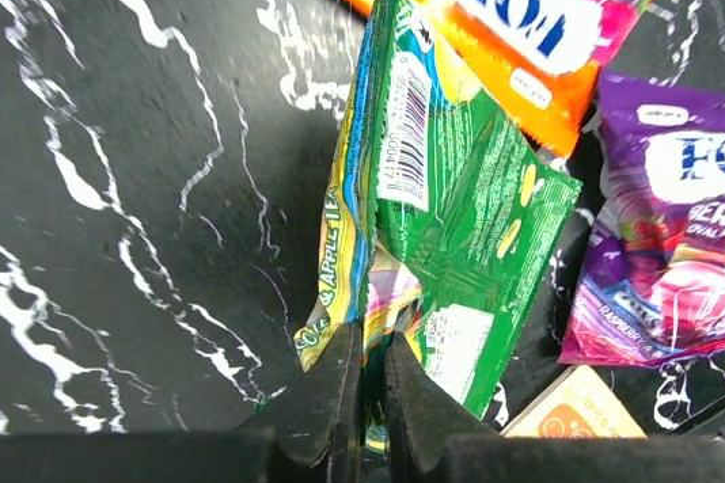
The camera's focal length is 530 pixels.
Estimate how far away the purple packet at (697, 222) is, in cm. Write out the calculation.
Actual size: about 13.6 cm
Edges: (678, 359), (715, 94)
Apparent size = sqrt((715 - 678)^2 + (359 - 94)^2) = 268 px
Distance from the camera = focal length * actual size / apparent size = 530 * 13.6 / 268 = 26.9 cm
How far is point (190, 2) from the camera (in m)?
0.216
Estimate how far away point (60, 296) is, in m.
0.230
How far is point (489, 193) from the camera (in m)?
0.186
